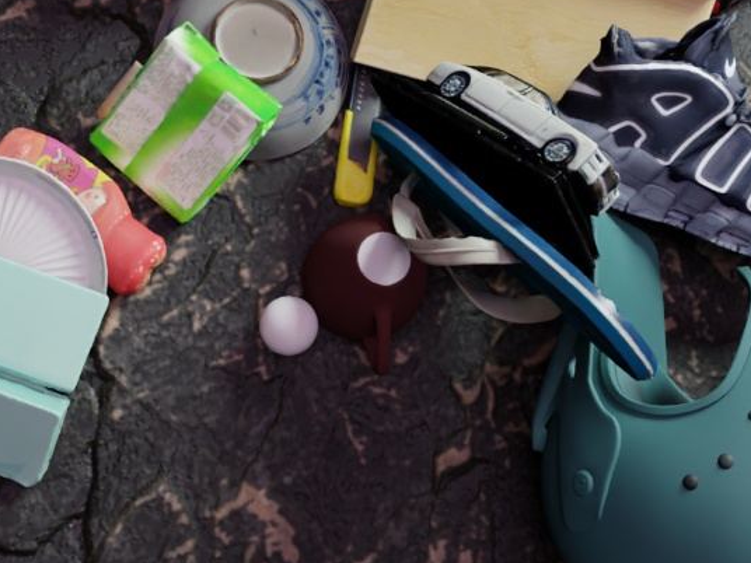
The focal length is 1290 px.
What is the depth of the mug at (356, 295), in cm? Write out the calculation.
Edges: (315, 240), (408, 321)
True size parallel to the image plane ~ 8.4 cm
Apparent size = sqrt((408 - 315)**2 + (321 - 240)**2) = 123 px
Depth = focal length * true size / apparent size = 1290 * 8.4 / 123 = 88.1 cm
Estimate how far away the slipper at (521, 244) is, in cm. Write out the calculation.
Edges: (375, 121), (658, 369)
True size parallel to the image plane ~ 24.1 cm
Apparent size = sqrt((658 - 375)**2 + (369 - 121)**2) = 376 px
Depth = focal length * true size / apparent size = 1290 * 24.1 / 376 = 82.7 cm
